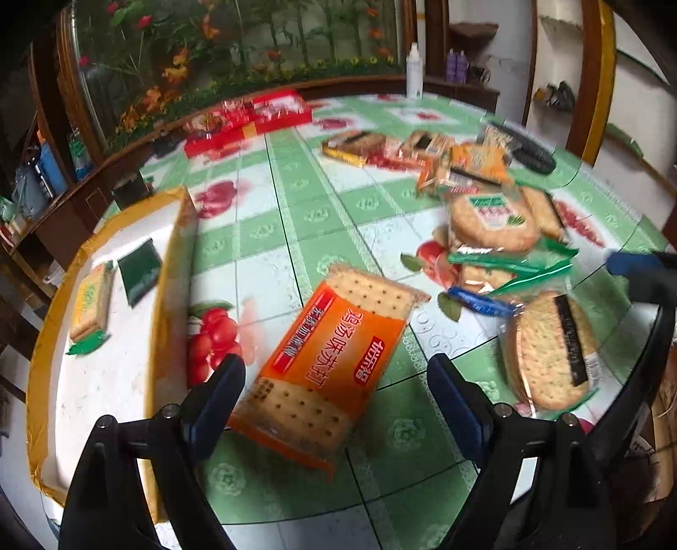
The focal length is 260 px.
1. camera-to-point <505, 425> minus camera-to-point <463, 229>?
-10.6 cm
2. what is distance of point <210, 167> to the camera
35.9 cm
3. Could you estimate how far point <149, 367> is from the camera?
10.0 cm
